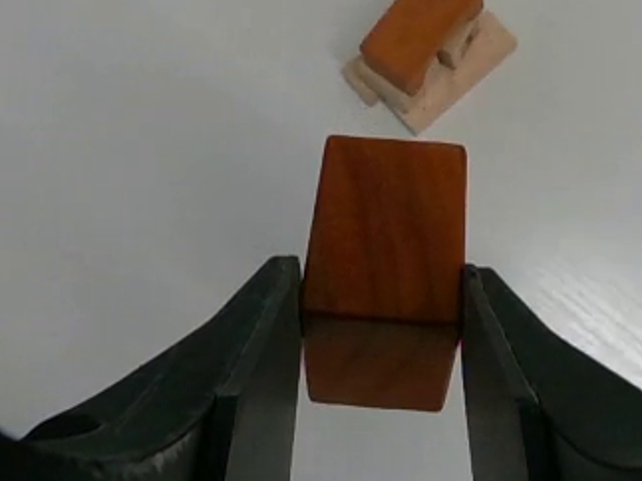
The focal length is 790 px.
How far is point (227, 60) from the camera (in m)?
0.455
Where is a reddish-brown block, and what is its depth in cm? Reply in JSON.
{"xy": [388, 225], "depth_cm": 14.6}
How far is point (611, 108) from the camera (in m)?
0.423
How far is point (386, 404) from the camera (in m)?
0.163
